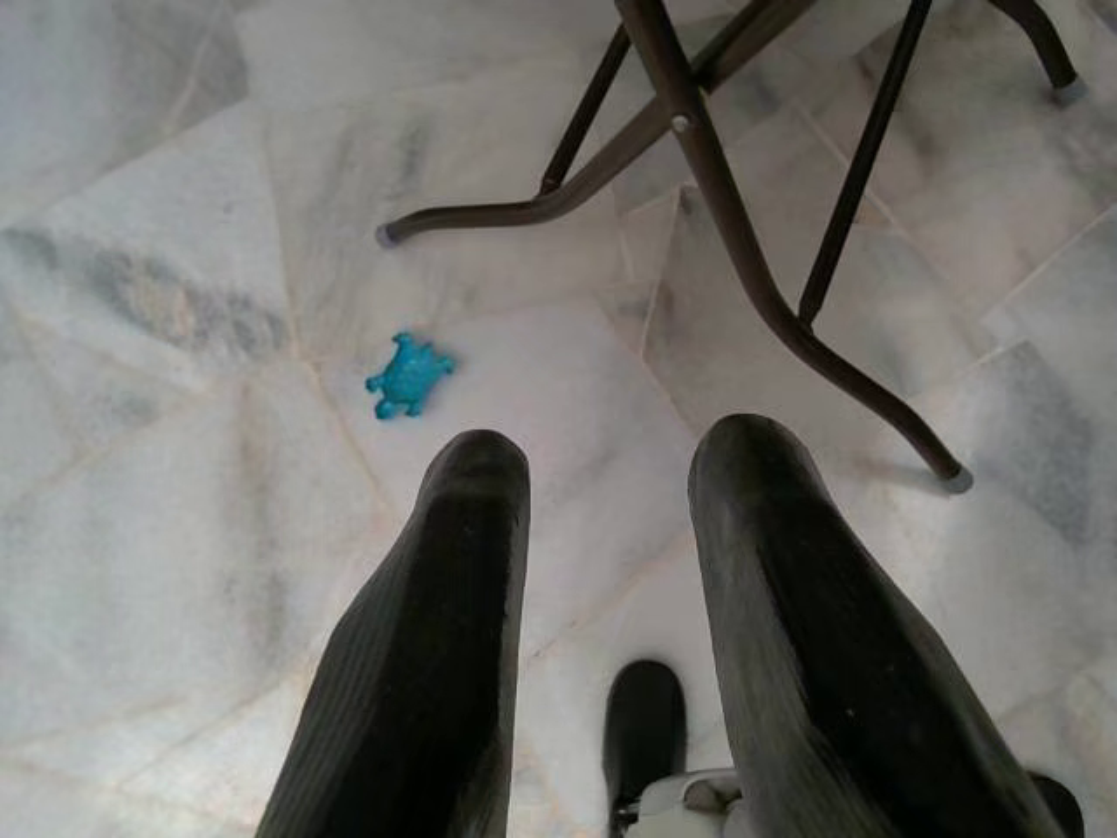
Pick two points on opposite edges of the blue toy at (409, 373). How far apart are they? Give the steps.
Real span ~ 9.4 cm
Opposite edges: (377, 418), (431, 343)
Span in pixels = sqrt((431 - 377)**2 + (418 - 343)**2) = 92 px
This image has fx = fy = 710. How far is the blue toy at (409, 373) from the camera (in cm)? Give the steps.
Depth = focal length * real span / span in pixels = 710 * 9.4 / 92 = 72.5 cm
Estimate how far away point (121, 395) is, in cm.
75.4
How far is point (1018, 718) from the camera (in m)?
0.62
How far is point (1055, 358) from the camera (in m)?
0.70
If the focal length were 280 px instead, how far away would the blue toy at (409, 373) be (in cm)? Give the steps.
Depth = focal length * real span / span in pixels = 280 * 9.4 / 92 = 28.6 cm
